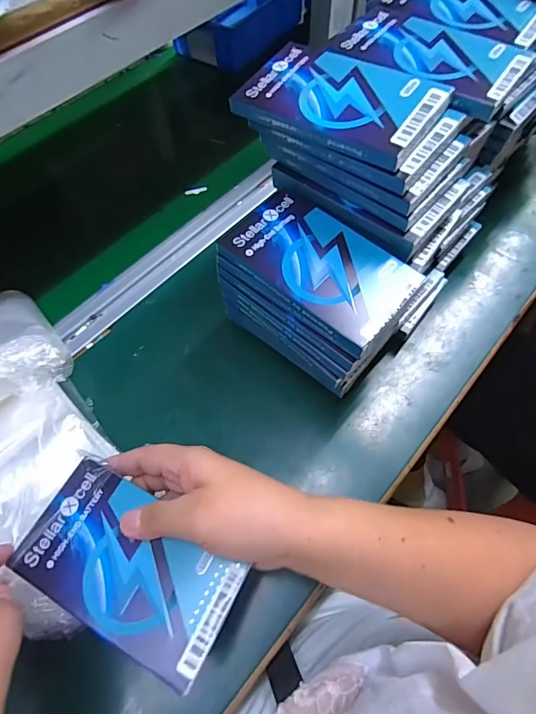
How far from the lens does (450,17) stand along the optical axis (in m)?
0.34

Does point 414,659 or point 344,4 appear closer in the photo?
point 414,659

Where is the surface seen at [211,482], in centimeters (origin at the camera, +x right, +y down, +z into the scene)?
(-3.3, 7.3, 24.9)

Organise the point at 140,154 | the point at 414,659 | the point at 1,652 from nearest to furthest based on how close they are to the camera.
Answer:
1. the point at 1,652
2. the point at 414,659
3. the point at 140,154

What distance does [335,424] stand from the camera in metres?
0.37

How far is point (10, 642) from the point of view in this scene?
0.759 ft

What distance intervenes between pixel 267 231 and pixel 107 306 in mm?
210

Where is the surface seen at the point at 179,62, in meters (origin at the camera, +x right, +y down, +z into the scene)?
(-0.135, -0.446, 0.648)

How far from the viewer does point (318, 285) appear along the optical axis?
0.971 ft

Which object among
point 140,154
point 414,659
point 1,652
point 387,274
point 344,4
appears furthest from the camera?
point 140,154

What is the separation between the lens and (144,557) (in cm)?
26.2

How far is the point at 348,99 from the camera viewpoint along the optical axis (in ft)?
0.95

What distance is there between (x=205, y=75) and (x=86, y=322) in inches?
18.25

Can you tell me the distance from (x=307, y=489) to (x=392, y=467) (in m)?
0.07

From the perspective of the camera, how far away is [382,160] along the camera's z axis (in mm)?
271

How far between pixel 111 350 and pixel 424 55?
1.160 feet

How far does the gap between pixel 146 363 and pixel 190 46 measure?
512 mm

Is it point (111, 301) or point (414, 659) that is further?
point (111, 301)

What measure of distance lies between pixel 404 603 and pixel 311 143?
0.30m

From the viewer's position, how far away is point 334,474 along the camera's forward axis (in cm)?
35.3

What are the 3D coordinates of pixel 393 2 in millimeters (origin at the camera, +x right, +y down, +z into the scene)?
(103, -289, 349)

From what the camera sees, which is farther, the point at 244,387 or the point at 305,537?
the point at 244,387

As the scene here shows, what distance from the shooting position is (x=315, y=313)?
0.29 m
